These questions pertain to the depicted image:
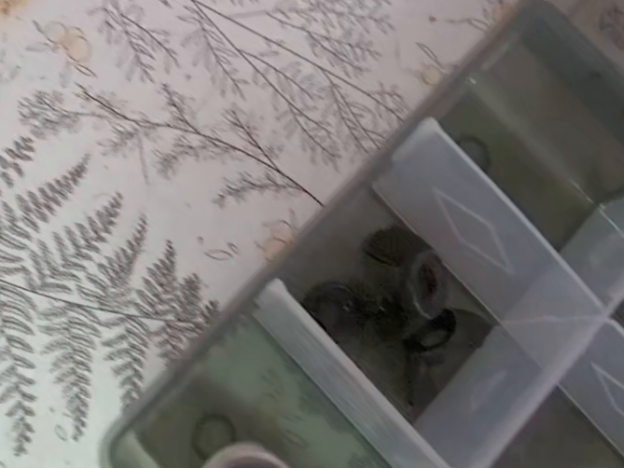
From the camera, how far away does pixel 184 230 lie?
0.229 m

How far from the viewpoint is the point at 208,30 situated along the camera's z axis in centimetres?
24.7

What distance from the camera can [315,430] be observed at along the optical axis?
8.93 inches

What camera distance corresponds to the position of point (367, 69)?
0.856 ft

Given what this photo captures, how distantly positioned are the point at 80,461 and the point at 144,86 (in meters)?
0.131

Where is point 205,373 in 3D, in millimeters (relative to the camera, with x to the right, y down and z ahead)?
(-39, 46, 220)

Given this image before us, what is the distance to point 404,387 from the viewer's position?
0.768 ft

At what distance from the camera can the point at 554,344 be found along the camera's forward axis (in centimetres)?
20.0

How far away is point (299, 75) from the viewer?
0.253 meters

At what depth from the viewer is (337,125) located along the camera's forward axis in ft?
0.831

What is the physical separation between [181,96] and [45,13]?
0.061 m

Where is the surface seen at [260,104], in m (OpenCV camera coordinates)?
(-0.022, -0.047, 0.247)

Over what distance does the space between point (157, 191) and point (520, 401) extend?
0.443 feet

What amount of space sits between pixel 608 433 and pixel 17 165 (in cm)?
23.3

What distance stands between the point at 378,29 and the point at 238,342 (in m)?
0.132

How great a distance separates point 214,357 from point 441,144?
0.101 m

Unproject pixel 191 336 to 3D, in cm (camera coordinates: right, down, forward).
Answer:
(-4.5, 3.5, 22.3)

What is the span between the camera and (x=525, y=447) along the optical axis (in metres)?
0.245
